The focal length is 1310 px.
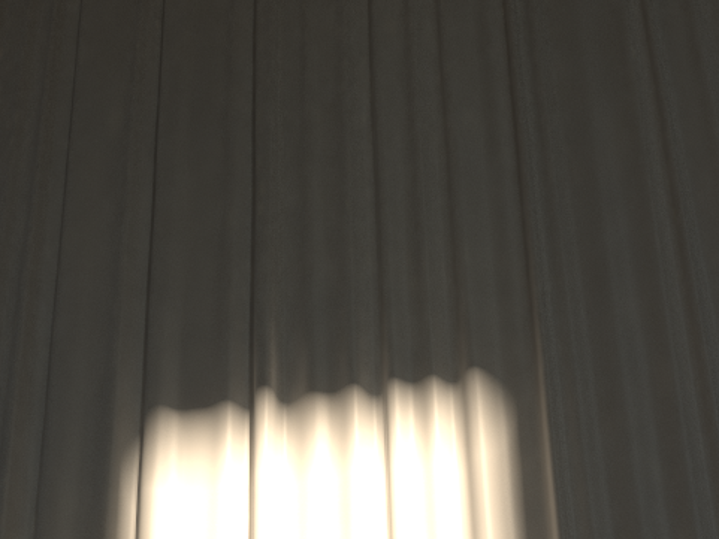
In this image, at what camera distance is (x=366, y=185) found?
7092mm

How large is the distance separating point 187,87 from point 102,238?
3.42 ft

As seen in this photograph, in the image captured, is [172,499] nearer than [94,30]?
Yes

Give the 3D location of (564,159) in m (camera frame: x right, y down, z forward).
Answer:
(1.02, -0.53, 6.87)

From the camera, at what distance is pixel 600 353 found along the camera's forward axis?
622 cm

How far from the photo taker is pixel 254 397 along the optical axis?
21.0 ft

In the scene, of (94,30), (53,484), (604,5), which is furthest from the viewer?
(94,30)

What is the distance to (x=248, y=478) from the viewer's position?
629cm

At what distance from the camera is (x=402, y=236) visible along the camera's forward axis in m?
6.81

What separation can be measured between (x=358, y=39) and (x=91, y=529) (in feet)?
10.3

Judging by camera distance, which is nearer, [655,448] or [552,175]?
[655,448]

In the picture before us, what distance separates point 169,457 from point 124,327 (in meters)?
0.84

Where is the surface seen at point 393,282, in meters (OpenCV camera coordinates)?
(0.17, 0.07, 6.64)

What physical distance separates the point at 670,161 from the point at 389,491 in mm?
2126

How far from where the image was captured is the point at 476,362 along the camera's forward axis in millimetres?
6293

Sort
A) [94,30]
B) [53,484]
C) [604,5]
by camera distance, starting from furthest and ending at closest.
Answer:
1. [94,30]
2. [604,5]
3. [53,484]

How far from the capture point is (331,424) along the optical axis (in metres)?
6.31

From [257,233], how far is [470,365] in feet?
4.59

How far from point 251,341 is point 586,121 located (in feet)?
6.59

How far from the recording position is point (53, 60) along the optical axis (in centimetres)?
802

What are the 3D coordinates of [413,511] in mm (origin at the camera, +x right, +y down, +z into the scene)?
(251, 1102, 5964)

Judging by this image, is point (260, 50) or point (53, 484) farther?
point (260, 50)

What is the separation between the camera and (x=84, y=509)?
6.34 metres
